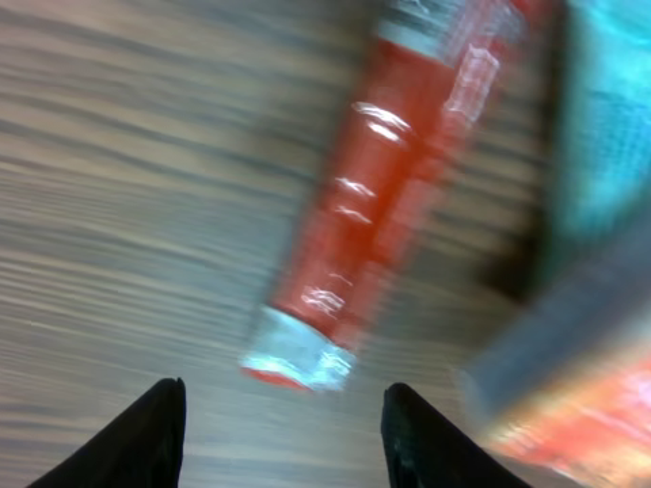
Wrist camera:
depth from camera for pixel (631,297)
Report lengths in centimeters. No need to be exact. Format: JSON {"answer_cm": 9}
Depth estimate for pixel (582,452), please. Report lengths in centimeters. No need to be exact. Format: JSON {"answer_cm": 11}
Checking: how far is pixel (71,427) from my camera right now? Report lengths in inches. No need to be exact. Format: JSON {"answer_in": 7}
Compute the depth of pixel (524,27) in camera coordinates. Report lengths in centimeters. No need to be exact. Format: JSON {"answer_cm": 11}
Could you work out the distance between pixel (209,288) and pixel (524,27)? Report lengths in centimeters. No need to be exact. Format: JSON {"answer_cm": 12}
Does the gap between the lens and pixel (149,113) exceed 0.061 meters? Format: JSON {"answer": true}
